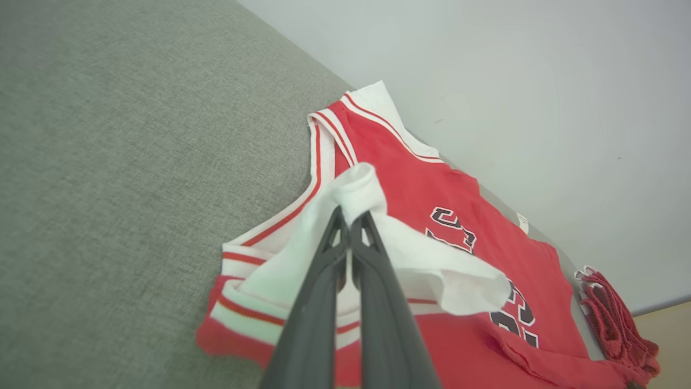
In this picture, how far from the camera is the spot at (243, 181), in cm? 16.5
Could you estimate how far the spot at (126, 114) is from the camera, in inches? 5.7
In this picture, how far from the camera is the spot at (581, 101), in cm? 50.8
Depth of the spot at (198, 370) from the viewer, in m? 0.111
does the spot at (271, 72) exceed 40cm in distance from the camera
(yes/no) No
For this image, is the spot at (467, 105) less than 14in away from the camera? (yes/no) No
